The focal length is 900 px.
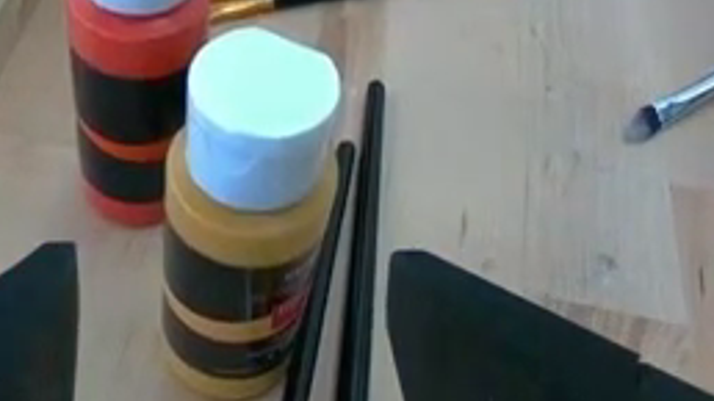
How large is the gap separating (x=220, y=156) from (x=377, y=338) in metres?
0.10

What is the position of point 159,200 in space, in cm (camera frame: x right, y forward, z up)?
(-5.5, 24.6, 0.0)

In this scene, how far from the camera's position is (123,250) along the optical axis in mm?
242

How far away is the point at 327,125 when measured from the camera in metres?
0.16

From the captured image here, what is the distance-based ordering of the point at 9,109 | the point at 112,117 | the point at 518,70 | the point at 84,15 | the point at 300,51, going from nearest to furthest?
the point at 300,51
the point at 84,15
the point at 112,117
the point at 9,109
the point at 518,70

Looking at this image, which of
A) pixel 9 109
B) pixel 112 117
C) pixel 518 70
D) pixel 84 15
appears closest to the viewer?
pixel 84 15

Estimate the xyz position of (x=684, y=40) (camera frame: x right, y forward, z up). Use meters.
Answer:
(0.105, 0.323, 0.054)

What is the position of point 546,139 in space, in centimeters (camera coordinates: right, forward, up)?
(5.4, 28.4, 1.9)

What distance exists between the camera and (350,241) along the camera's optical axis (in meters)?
0.26

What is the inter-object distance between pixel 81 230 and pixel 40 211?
0.044 ft

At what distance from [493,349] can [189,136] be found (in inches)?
3.79

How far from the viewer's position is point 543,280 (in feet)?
0.86

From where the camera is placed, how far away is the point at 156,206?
24.6 cm

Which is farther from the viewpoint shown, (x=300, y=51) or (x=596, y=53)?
(x=596, y=53)

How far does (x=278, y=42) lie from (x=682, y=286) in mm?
150

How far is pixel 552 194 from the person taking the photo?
27.4 cm

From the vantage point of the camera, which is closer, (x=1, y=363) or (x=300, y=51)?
(x=1, y=363)

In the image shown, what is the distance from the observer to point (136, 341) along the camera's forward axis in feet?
0.76

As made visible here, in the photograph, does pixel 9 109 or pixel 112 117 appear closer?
pixel 112 117

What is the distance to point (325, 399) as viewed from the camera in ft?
0.77

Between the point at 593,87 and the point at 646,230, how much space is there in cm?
5.1

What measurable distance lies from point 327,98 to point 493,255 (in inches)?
4.53

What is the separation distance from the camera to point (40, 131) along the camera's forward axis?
0.840 feet
